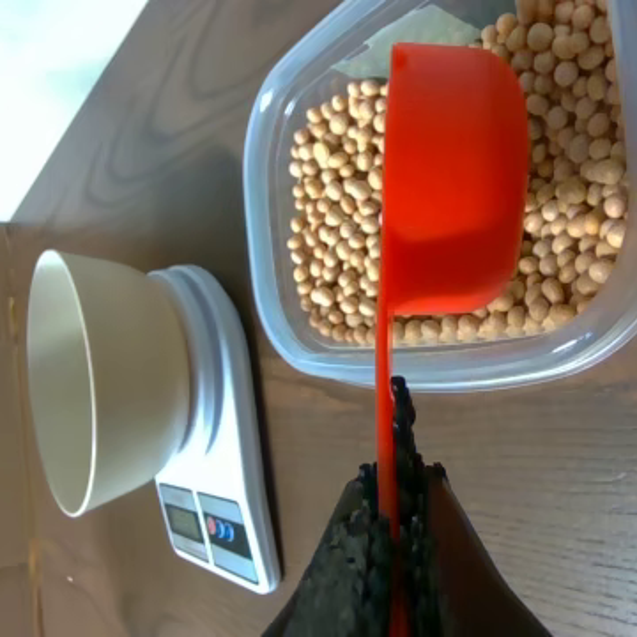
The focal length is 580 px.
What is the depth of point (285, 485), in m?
0.358
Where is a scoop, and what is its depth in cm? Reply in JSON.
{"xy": [453, 170], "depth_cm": 11.0}
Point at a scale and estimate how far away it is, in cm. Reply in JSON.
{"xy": [211, 478], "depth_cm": 38.5}
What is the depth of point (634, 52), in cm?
11.3
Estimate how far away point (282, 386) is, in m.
0.353
